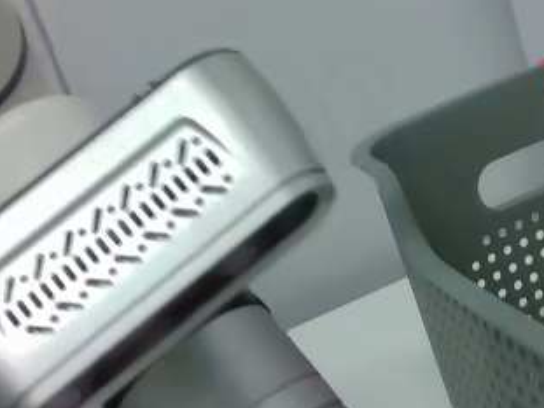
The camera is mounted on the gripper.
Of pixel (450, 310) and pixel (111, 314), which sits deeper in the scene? pixel (450, 310)
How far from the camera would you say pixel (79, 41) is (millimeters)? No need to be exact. 790 millimetres
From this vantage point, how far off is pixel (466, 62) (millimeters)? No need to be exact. 843 millimetres
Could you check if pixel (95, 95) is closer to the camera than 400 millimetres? no
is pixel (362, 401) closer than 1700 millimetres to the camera yes
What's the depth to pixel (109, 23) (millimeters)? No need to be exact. 790 millimetres
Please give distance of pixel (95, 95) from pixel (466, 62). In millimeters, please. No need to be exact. 290 millimetres
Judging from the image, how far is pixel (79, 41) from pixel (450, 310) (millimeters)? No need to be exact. 444 millimetres
